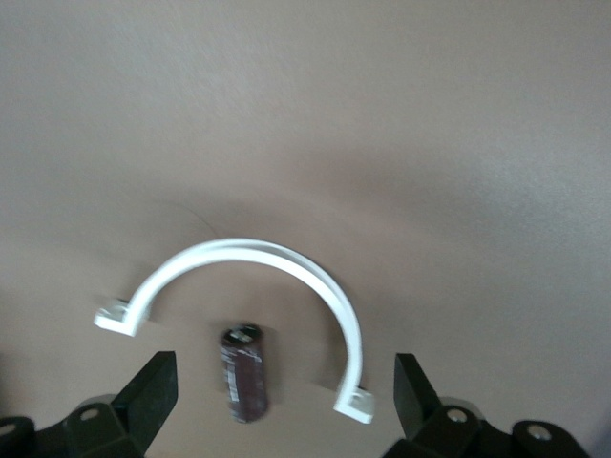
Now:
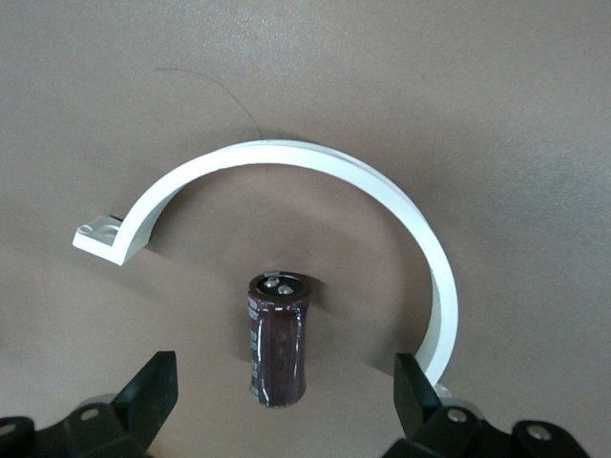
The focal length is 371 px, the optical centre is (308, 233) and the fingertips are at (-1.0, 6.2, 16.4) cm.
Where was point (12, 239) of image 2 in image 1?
[45, 324]
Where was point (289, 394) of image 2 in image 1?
[258, 412]
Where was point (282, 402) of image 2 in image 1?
[253, 418]
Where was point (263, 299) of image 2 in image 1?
[231, 346]
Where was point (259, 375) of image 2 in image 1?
[233, 400]
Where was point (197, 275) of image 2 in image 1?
[184, 334]
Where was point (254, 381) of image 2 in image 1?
[230, 405]
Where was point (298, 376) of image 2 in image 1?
[261, 397]
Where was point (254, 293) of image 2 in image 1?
[224, 343]
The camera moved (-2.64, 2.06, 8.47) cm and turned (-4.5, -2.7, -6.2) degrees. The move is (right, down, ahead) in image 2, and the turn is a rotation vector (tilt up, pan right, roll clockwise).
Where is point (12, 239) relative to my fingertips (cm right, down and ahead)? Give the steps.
In image 1: (45, 324)
Lens distortion: small
Without the rotation = (45, 324) rotated by (4.5, 2.7, 6.2) degrees = (67, 265)
Shift in x = 67 - 12 = 55 px
Pixels from centre = 67 - 308 = -241 px
Depth = (focal length * move right - pixels from centre * move ahead) / shift = (371 * (-2.64) - (-241) * 8.47) / 55 = (-979.44 - (-2041.27)) / 55 = 1061.83 / 55 = 19.3 cm
Right of the camera ~ -15.6 cm
Down from the camera ~ 0.4 cm
Offset = (right, down, depth) - fingertips = (-15.6, 0.4, 19.3) - (-1.0, 6.2, 16.4) = (-14.6, -5.8, 2.9) cm
Would closing now pinch that exact spot? no
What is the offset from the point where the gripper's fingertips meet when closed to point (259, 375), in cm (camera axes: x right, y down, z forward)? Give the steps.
In image 1: (233, 400)
Lens distortion: small
Without the rotation = (233, 400) rotated by (4.5, 2.7, 6.2) degrees = (238, 357)
Shift in x = 238 - 259 = -21 px
Pixels from centre = 238 - 308 = -70 px
Depth = (focal length * move right - pixels from centre * move ahead) / shift = (371 * (-2.64) - (-70) * 8.47) / (-21) = (-979.44 - (-592.9)) / (-21) = -386.54 / (-21) = 18.4 cm
Right of the camera = (x - centre x) * depth / focal length = (259 - 308) * 18.4 / 371 = -2.4 cm
Down from the camera = (y - centre y) * depth / focal length = (375 - 233) * 18.4 / 371 = 7.0 cm
Offset = (right, down, depth) - fingertips = (-2.4, 7.0, 18.4) - (-1.0, 6.2, 16.4) = (-1.4, 0.8, 2.0) cm
Would closing now pinch that exact spot? no
